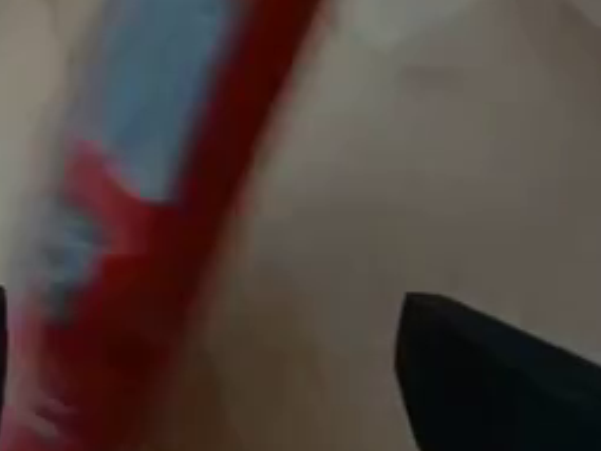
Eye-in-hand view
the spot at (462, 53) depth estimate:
212 millimetres
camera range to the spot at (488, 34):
213 millimetres
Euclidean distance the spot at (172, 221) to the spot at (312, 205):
104 millimetres
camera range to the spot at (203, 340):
190 millimetres
